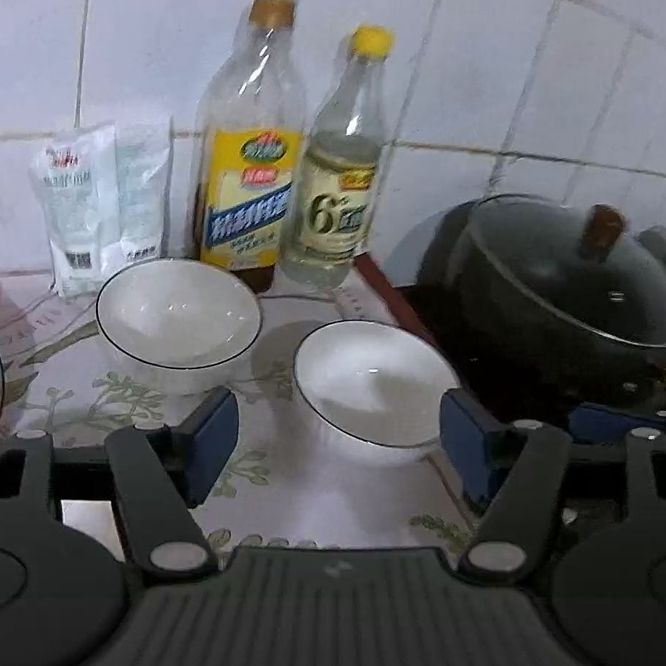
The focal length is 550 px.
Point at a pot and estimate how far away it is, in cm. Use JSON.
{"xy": [552, 282], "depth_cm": 43.6}
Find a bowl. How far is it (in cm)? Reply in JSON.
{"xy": [181, 325], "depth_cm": 41.7}
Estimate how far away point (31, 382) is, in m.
0.353
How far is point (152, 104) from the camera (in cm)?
41.3
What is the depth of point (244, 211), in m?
0.438
